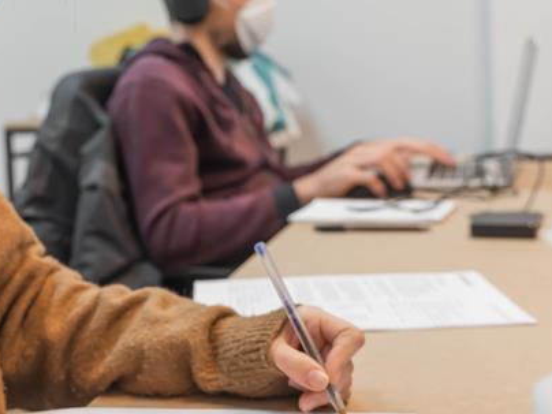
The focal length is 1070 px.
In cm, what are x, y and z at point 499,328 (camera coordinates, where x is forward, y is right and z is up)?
(109, 22, -12)

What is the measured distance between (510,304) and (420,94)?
2584 millimetres

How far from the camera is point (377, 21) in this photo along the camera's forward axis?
3704 millimetres

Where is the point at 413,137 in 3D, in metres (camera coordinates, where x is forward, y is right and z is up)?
(3.73, 0.47, 0.24)

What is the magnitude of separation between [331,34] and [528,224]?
2.15 meters

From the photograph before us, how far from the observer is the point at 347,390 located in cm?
86

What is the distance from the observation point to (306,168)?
2465 millimetres

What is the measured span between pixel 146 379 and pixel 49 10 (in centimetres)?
307

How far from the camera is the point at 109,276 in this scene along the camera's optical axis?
1882 mm

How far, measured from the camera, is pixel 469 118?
371 centimetres

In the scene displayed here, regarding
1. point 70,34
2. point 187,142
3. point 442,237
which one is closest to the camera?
point 442,237

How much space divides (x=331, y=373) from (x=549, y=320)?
14.6 inches

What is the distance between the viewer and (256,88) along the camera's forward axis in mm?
3376

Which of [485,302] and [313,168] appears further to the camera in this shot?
[313,168]

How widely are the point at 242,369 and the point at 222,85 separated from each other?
1602 mm

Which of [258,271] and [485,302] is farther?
[258,271]

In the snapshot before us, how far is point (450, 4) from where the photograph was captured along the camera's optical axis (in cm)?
366

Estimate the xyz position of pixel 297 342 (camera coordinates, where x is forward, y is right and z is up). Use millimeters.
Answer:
(883, 16, -109)

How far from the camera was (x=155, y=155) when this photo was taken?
1.97 metres

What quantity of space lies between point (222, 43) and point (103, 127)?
599 mm

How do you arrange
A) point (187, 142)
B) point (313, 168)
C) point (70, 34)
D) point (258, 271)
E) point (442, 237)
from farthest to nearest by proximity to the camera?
point (70, 34), point (313, 168), point (187, 142), point (442, 237), point (258, 271)

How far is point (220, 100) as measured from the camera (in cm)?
222

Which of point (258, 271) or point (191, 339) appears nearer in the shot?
point (191, 339)
